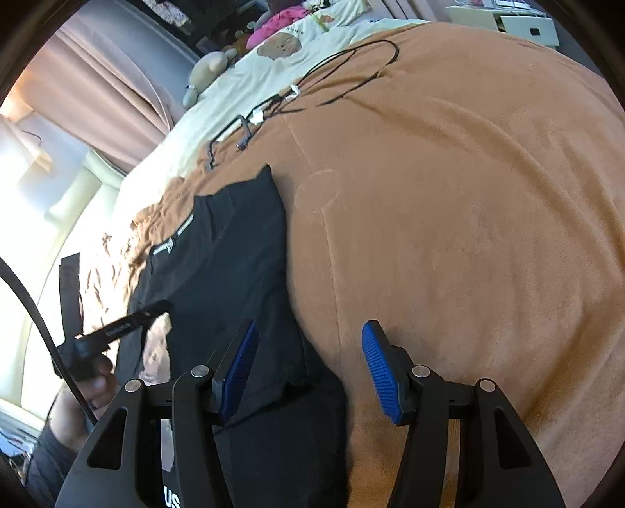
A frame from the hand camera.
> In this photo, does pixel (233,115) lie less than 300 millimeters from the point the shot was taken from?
Nope
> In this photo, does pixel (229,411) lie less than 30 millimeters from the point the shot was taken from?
Nope
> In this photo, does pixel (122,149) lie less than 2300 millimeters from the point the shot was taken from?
Yep
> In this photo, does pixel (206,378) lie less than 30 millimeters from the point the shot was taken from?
Nope
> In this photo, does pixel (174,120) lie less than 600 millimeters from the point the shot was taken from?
Nope
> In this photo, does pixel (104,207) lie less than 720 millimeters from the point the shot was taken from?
Nope
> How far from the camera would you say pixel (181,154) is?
~614 millimeters
